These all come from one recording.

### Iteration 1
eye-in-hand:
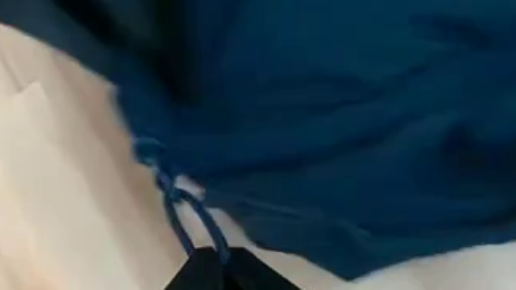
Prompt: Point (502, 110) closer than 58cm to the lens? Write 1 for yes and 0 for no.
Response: 1

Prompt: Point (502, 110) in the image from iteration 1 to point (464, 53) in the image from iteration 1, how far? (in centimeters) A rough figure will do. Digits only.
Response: 3

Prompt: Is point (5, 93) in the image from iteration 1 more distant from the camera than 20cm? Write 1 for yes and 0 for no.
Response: 1


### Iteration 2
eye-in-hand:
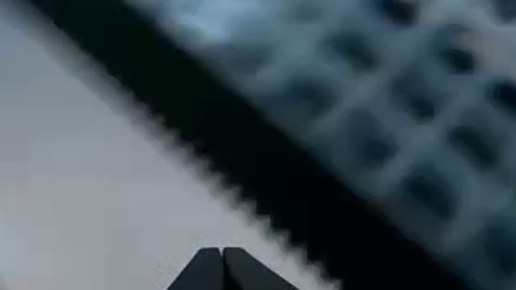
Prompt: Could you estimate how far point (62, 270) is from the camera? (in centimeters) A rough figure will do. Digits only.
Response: 19

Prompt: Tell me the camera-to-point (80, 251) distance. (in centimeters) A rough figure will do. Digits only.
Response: 19

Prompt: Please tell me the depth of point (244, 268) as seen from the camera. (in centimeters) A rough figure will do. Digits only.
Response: 9

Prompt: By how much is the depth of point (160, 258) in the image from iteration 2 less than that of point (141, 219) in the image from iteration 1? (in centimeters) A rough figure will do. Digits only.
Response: 11

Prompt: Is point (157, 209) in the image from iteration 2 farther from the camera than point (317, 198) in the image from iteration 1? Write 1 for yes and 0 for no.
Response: 0

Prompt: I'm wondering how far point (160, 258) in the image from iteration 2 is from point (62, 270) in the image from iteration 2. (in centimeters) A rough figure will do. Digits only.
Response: 4

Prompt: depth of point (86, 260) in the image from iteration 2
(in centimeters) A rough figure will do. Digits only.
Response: 19

